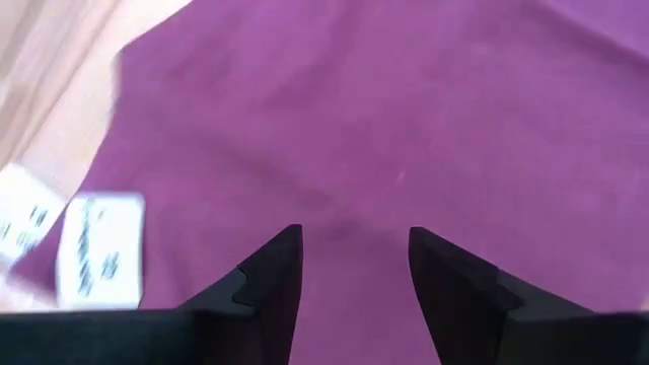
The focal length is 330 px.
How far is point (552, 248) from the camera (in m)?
0.132
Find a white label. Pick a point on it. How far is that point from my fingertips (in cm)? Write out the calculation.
Where the fingertips would meet: pixel (358, 240), depth ≈ 10.9 cm
White label: pixel (99, 251), depth ≈ 14.5 cm
Forward = object depth - fingertip depth = 14.5 - 10.9 = 3.6 cm
Right of the fingertips ≈ -11.2 cm
Down from the fingertips ≈ 1.2 cm
Straight-line distance = √(forward² + right² + down²) = √(3.6² + (-11.2)² + 1.2²) = 11.8 cm
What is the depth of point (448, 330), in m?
0.078
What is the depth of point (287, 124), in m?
0.142
